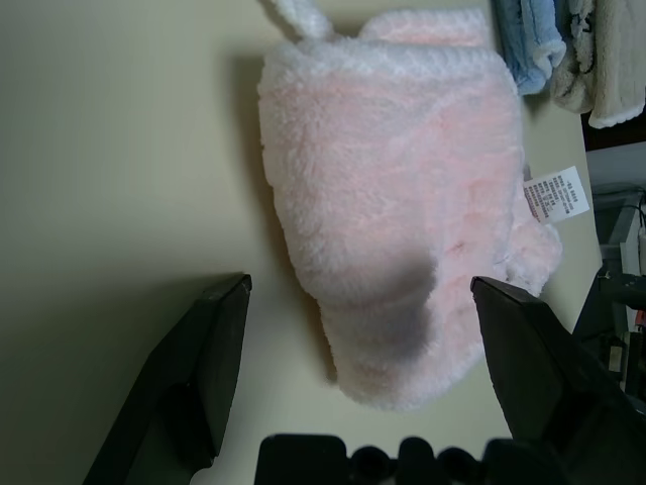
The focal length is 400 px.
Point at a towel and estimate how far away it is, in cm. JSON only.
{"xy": [394, 201], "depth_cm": 13.1}
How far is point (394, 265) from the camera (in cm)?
13.3
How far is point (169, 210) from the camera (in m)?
0.11
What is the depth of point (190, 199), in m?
0.12
